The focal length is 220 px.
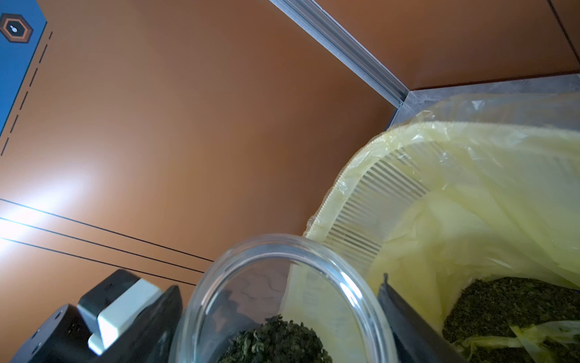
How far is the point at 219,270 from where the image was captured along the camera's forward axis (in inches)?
3.63

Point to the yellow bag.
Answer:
(486,199)

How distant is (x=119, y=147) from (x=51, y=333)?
15.29 inches

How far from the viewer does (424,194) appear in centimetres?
26.3

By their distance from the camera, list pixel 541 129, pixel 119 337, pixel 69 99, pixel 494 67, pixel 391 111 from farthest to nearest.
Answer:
pixel 391 111 → pixel 494 67 → pixel 69 99 → pixel 541 129 → pixel 119 337

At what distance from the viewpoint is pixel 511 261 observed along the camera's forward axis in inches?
11.81

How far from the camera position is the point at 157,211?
52.2 cm

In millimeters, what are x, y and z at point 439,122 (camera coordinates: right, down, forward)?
(113, -43, 175)

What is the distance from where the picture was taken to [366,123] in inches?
26.60

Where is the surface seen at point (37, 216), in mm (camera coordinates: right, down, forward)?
(-523, 67, 440)

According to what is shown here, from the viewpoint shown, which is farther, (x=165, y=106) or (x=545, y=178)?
(x=165, y=106)

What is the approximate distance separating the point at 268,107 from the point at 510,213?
48.2 centimetres

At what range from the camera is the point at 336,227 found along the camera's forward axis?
0.877ft

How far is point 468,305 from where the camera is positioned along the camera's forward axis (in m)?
0.35

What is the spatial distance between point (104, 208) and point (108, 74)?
0.876 feet

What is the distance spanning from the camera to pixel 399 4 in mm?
420

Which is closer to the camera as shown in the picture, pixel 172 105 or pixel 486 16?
pixel 486 16

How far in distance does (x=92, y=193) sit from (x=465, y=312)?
711 mm
